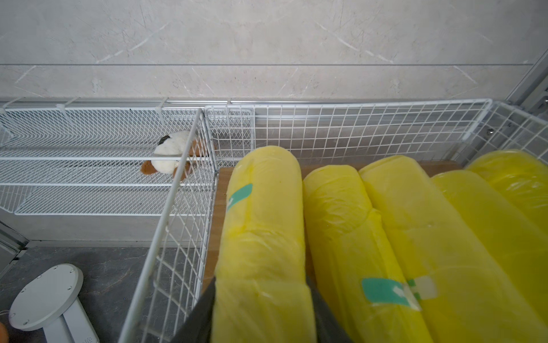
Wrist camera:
Compared with the jaws, the teal sticker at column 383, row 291 is further to the right in the image.
Horizontal side of the yellow roll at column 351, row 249 where the fingertips appear: left
